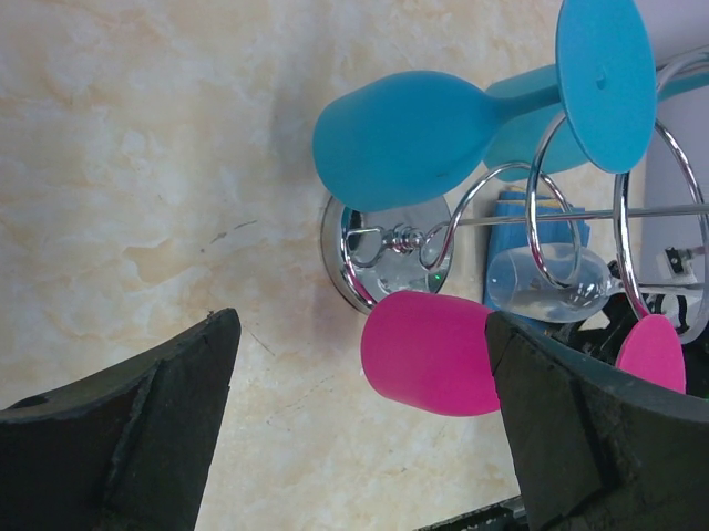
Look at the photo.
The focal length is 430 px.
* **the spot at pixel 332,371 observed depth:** 14.7 inches
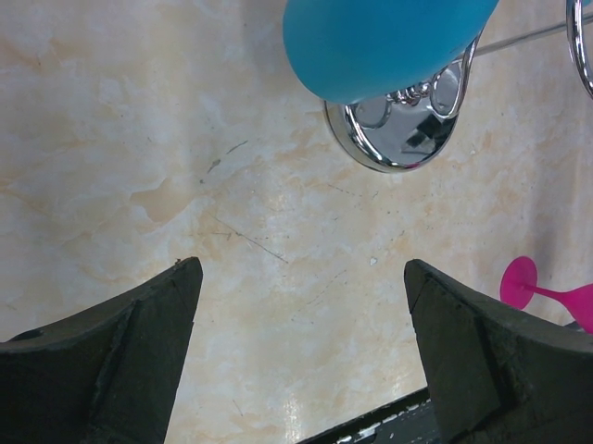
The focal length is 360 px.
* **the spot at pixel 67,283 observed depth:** 9.4 inches
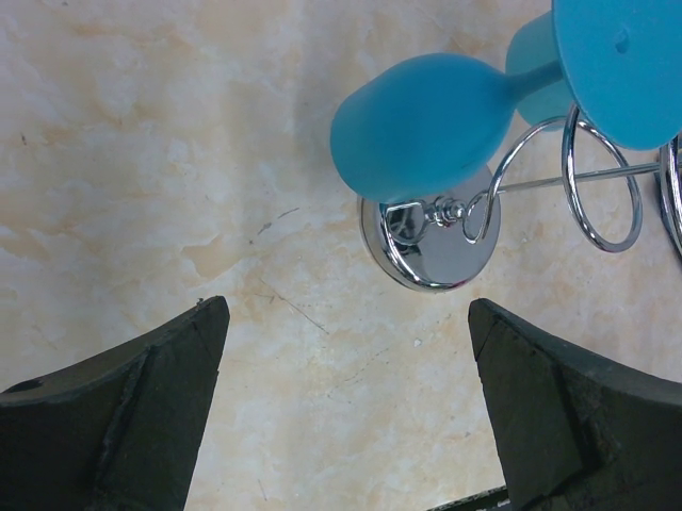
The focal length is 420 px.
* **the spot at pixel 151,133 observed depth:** 11.2 inches
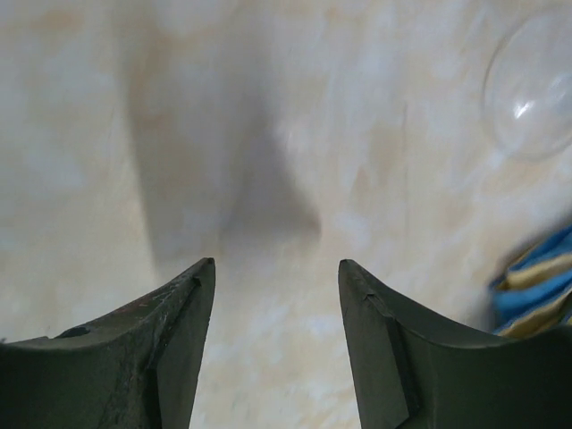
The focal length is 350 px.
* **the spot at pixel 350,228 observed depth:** 6.7 inches
